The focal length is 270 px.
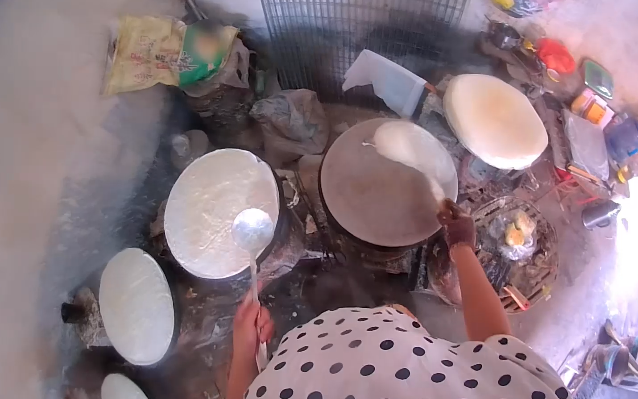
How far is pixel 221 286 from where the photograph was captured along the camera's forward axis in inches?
43.46

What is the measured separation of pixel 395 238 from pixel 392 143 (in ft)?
0.838

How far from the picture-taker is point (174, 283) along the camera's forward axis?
0.745 m

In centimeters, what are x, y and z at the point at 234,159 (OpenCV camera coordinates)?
(-24.8, -12.0, 76.9)

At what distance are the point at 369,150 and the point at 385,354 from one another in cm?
55.6

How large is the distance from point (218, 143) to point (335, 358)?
177.5 centimetres

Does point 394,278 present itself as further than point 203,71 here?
Yes

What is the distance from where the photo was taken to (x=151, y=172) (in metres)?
1.367

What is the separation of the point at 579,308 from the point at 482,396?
5.270 ft

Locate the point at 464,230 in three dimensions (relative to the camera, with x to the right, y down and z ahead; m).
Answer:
(0.325, 0.065, 0.550)

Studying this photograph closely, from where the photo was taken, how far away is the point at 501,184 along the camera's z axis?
1428mm

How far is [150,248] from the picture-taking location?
1427 millimetres

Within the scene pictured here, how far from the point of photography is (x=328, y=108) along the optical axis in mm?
1736

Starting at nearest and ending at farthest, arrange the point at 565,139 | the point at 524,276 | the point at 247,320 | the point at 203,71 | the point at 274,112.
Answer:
the point at 247,320
the point at 524,276
the point at 565,139
the point at 203,71
the point at 274,112

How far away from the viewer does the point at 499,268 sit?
634 mm

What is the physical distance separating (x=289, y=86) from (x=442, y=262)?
1.405m

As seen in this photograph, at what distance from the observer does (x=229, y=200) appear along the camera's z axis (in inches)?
28.66

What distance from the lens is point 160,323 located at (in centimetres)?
64.4

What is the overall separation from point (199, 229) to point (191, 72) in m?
0.858

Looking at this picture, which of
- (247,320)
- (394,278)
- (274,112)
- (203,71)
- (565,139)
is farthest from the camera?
(274,112)

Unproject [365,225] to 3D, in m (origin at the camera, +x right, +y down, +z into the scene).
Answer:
(0.117, 0.065, 0.684)

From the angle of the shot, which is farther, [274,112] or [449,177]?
[274,112]

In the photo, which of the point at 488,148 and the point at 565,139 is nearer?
the point at 488,148
